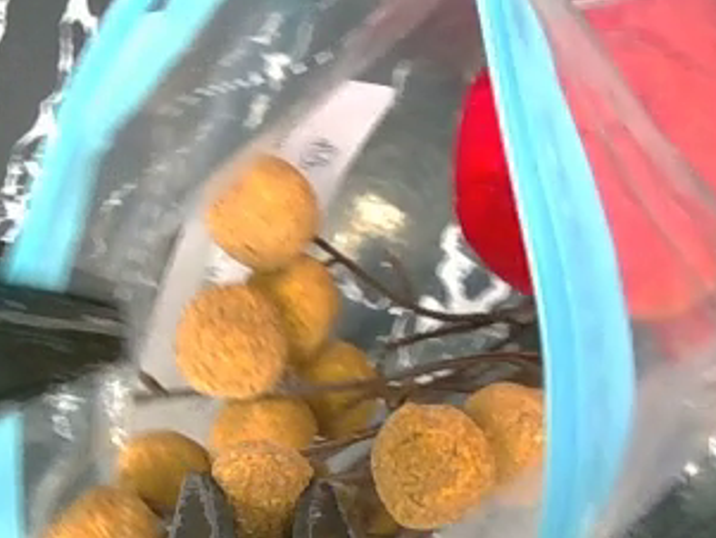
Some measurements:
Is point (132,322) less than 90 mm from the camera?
no
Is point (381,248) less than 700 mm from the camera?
yes
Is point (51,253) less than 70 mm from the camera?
no
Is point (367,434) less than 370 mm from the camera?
yes
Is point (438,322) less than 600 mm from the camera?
yes
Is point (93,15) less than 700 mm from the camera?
yes
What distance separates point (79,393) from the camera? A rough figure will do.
roughly 187 mm
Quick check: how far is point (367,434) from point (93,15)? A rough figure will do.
roughly 224 mm
